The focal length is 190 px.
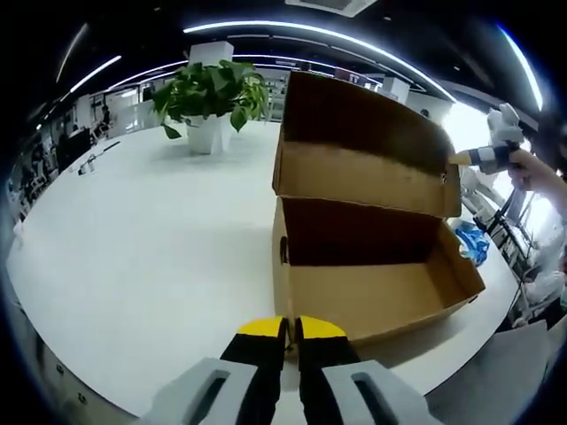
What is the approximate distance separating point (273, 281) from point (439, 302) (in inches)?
10.60

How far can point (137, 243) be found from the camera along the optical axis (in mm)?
227

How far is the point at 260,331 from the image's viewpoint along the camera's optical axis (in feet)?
0.286

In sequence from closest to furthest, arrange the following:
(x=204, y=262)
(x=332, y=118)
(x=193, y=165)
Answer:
(x=332, y=118), (x=204, y=262), (x=193, y=165)

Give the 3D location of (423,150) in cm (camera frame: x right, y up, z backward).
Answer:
(22.1, 13.6, -23.4)

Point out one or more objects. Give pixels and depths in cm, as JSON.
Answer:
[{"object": "shoe box", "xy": [372, 297], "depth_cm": 21.7}, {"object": "table", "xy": [142, 239], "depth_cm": 23.4}, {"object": "potted plant", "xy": [211, 93], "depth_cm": 32.9}]

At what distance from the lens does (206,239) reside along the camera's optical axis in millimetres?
262

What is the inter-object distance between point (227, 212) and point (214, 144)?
0.302m

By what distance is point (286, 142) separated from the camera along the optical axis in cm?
22.0

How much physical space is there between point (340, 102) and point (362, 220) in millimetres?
158

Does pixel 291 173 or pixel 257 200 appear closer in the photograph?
pixel 291 173

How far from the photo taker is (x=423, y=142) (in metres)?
0.225

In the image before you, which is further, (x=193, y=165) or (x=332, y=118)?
(x=193, y=165)

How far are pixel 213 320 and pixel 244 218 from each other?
0.590ft

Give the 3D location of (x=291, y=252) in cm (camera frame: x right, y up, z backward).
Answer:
(-0.1, -2.8, -23.8)

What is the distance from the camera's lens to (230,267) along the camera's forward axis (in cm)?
23.5

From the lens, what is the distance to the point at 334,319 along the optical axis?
7.49 inches

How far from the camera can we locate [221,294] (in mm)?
205
